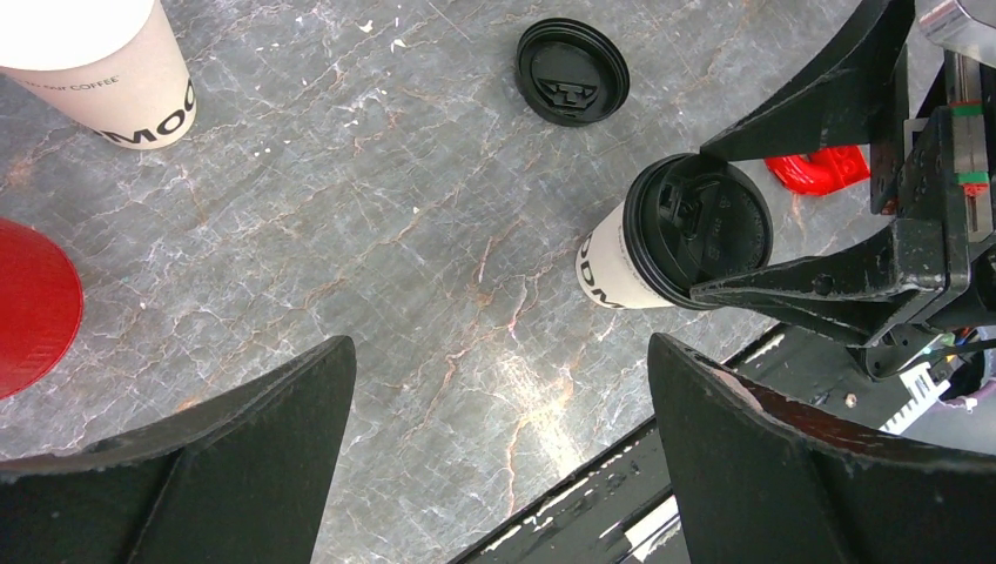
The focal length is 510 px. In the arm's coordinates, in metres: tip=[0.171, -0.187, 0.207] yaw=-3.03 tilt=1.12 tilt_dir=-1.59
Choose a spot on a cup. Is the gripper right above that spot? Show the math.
Cup: pixel (112, 79)
Where the gripper would land: (425, 375)
Offset right in the picture ≈ -0.159 m
Offset up in the picture ≈ 0.132 m
Picture right, in the arm's axes = (cos(yaw), sin(yaw)) = (cos(-3.03), sin(-3.03)) = (-0.994, -0.111)
Picture up, in the arm's axes = (-sin(yaw), cos(yaw)) = (0.111, -0.994)
Move = offset right * picture right + offset up * picture up = -0.159 * (-0.994, -0.111) + 0.132 * (0.111, -0.994) = (0.173, -0.114) m
Target = tip + move = (0.171, -0.187) + (0.173, -0.114) = (0.344, -0.301) m
Length of the move = sqrt(0.173^2 + (-0.114)^2) = 0.207 m
Lined up (within 0.02 m)? 0.207 >= 0.02, so no
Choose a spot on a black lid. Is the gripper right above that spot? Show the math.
Black lid: pixel (572, 73)
Where the gripper would land: (425, 375)
Offset right in the picture ≈ 0.108 m
Offset up in the picture ≈ 0.234 m
Picture right, in the arm's axes = (cos(yaw), sin(yaw)) = (cos(-3.03), sin(-3.03)) = (-0.994, -0.111)
Picture up, in the arm's axes = (-sin(yaw), cos(yaw)) = (0.111, -0.994)
Move = offset right * picture right + offset up * picture up = 0.108 * (-0.994, -0.111) + 0.234 * (0.111, -0.994) = (-0.081, -0.245) m
Target = tip + move = (0.171, -0.187) + (-0.081, -0.245) = (0.090, -0.432) m
Length of the move = sqrt((-0.081)^2 + (-0.245)^2) = 0.258 m
Lined up (within 0.02 m)? 0.258 >= 0.02, so no
